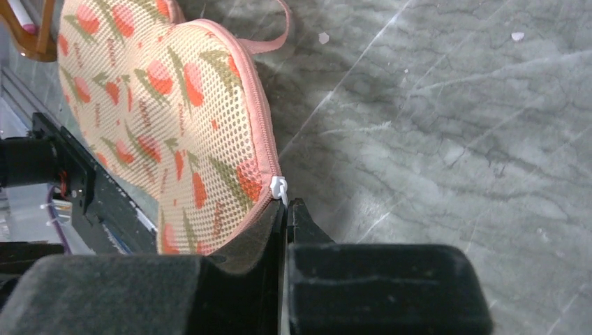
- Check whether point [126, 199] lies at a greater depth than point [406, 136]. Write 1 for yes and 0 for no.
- 1
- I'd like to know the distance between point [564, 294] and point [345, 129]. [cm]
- 12.8 cm
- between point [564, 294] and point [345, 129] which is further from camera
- point [345, 129]
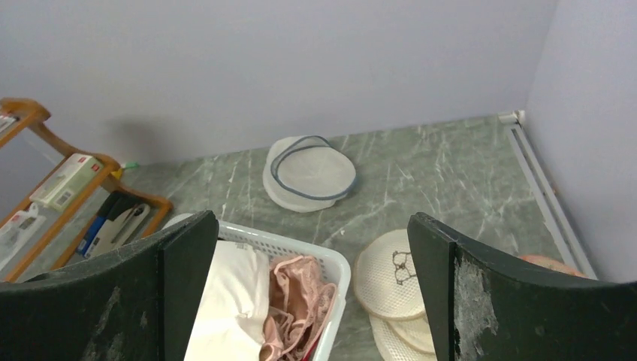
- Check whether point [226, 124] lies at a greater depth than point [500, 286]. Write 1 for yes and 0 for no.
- 1
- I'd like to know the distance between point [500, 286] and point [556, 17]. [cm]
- 64.3 cm
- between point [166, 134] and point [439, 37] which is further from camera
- point [166, 134]
